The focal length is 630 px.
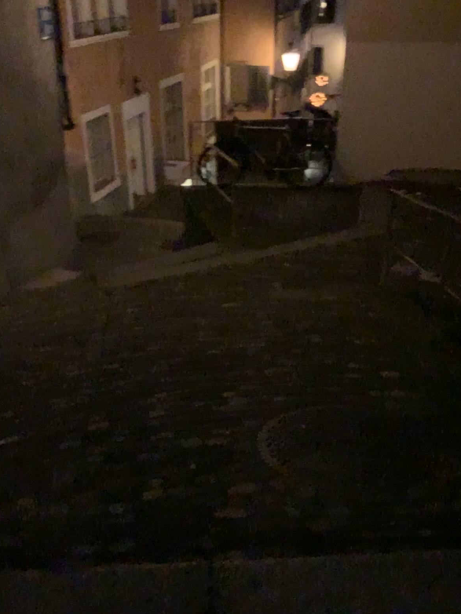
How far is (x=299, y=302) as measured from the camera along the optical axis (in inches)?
185

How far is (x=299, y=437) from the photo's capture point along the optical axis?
272 cm

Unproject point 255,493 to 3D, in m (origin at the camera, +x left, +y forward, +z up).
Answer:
(-0.09, 2.30, -0.68)

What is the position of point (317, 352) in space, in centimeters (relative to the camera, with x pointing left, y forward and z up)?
(-50, 368, -26)

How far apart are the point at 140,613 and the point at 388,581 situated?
0.68 metres

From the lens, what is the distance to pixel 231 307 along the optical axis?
4640 millimetres

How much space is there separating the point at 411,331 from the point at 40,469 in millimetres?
2475

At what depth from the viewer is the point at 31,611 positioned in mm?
1675

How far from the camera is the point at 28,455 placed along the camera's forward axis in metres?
2.62

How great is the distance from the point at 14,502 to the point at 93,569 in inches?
23.1

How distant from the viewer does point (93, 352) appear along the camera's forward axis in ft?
12.6

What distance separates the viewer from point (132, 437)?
276cm

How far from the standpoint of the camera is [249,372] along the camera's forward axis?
3.44 metres

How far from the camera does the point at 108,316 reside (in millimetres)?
4533

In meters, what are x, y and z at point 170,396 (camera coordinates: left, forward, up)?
(0.31, 3.18, -0.45)
